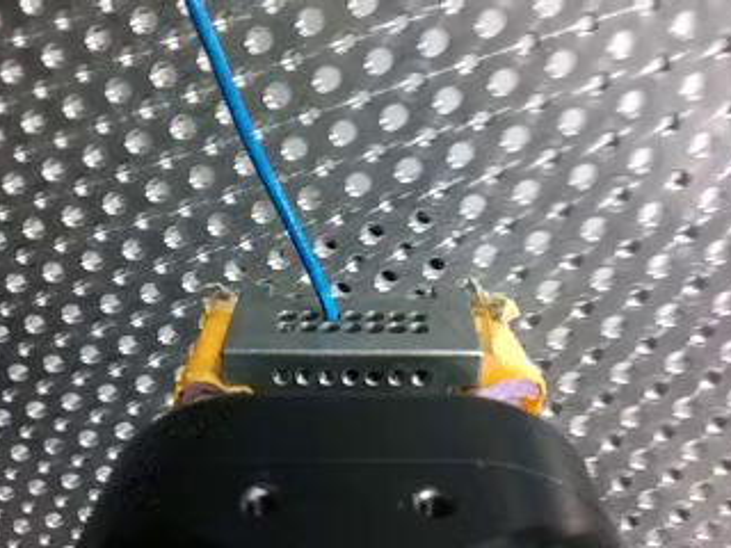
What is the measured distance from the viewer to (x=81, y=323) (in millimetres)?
305

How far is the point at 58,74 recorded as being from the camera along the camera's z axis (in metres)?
0.270

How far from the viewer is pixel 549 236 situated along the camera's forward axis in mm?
261

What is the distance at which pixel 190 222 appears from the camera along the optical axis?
0.920 ft

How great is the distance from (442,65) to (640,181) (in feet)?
0.270

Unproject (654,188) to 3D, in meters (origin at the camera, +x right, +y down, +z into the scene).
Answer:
(0.103, -0.031, 0.250)

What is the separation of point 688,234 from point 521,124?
73 millimetres

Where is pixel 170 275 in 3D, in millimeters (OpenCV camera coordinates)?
(-83, 1, 290)

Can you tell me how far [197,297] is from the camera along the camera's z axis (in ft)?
0.955

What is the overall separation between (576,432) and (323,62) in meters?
0.178

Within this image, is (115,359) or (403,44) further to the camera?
(115,359)

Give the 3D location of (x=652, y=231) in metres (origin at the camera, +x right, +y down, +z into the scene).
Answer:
(0.105, -0.015, 0.254)

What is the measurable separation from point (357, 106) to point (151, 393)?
160mm

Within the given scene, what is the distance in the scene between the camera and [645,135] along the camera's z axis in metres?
0.245

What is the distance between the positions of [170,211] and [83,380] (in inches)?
3.84

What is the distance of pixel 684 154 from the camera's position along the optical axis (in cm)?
24.5

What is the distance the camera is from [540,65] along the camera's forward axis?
24.3 centimetres

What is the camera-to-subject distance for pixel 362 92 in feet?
0.832

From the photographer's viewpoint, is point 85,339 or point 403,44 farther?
point 85,339

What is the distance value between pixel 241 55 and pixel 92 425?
186mm
